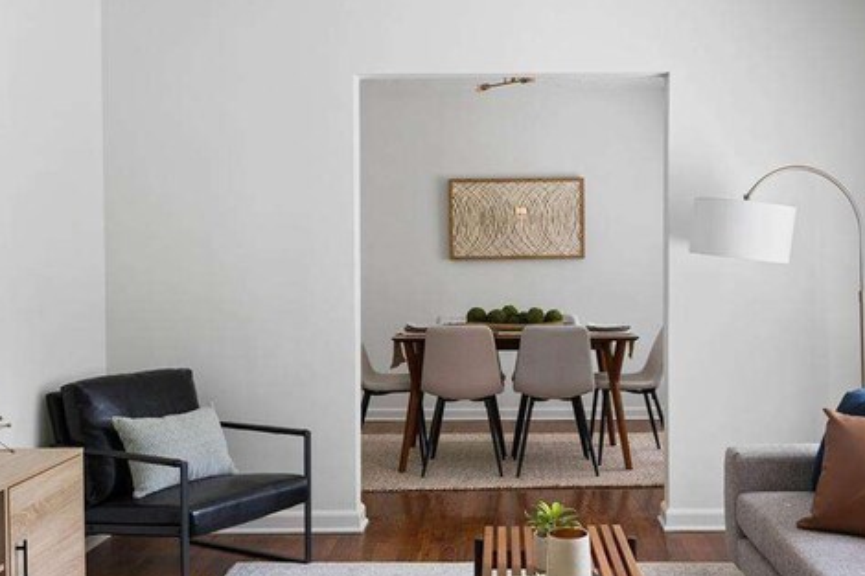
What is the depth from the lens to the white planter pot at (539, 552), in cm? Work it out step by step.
Edge pixels: (538, 534), (538, 572)
Physical span parallel to the image plane ~ 10.1 cm
Apparent span = 572 - 534 = 38 px
Focal length ~ 990 px
Distance = focal length * physical span / apparent span = 990 * 10.1 / 38 = 263.1 cm
